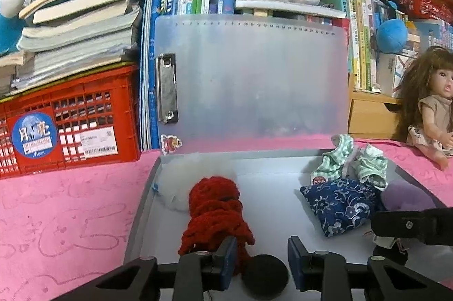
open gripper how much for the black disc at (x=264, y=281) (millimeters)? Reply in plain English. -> My estimate is 33mm.
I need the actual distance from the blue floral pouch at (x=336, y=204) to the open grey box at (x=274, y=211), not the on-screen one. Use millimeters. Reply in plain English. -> About 63mm.
